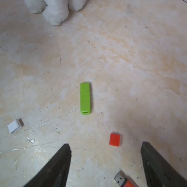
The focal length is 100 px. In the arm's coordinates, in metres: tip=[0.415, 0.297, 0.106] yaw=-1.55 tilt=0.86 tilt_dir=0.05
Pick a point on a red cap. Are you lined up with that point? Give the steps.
Red cap: pixel (115, 139)
Where the gripper would land if lowered vertically: (106, 145)
Gap right in the image ~ 0.014 m
Gap up in the image ~ 0.009 m
Image right, in the arm's axes = (cos(yaw), sin(yaw)) = (cos(-1.55), sin(-1.55)) = (0.021, -1.000)
Image up, in the arm's axes = (-sin(yaw), cos(yaw)) = (1.000, 0.021)
Move = gap right * image right + gap up * image up = 0.014 * (0.021, -1.000) + 0.009 * (1.000, 0.021) = (0.009, -0.014) m
Target = tip + move = (0.415, 0.297) + (0.009, -0.014) = (0.424, 0.283) m
Length of the move = sqrt(0.009**2 + (-0.014)**2) = 0.017 m
Lined up (within 0.02 m)? 0.017 < 0.02, so yes
